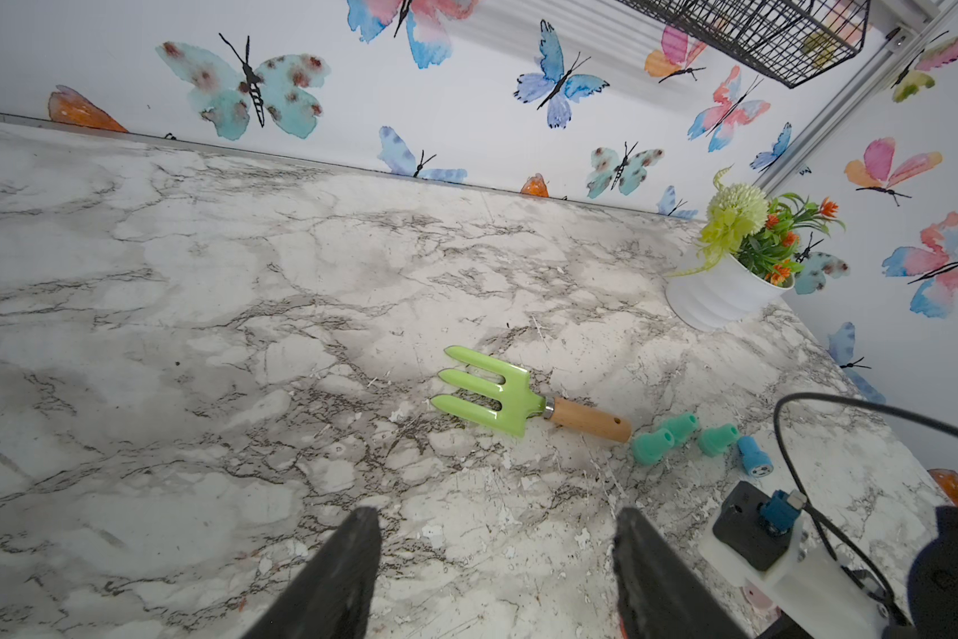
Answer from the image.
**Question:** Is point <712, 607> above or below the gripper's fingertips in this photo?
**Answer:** Below.

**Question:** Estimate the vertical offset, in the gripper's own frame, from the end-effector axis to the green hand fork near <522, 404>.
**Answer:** 15.2 cm down.

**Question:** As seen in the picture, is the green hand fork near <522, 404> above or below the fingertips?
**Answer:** Above.

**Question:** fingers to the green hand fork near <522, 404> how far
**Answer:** 26.9 cm.

